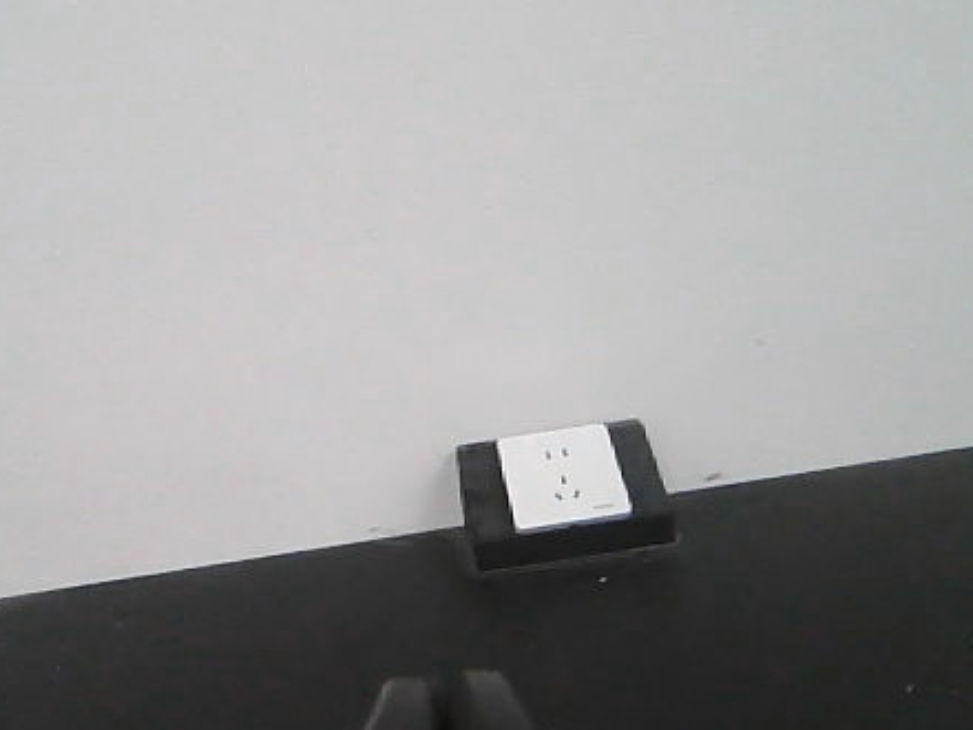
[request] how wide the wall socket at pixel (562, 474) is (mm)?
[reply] 84 mm
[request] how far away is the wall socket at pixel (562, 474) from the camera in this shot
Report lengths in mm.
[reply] 797 mm
